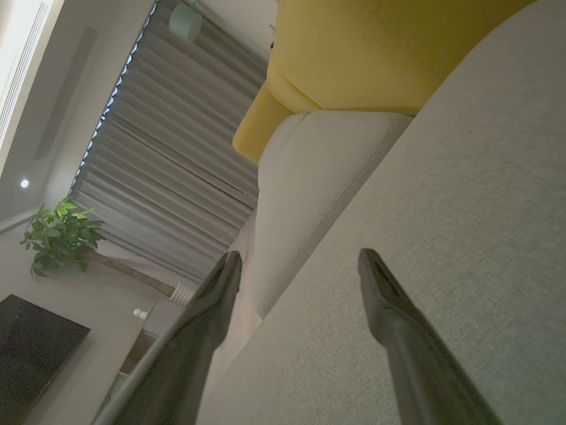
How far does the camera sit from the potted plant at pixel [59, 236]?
286.5 centimetres.
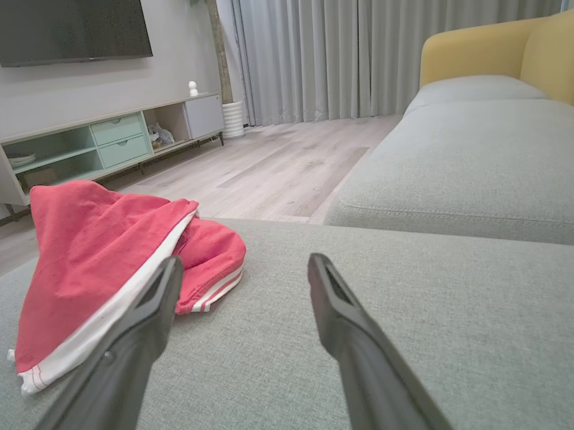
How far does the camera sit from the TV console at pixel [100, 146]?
191.2 centimetres.
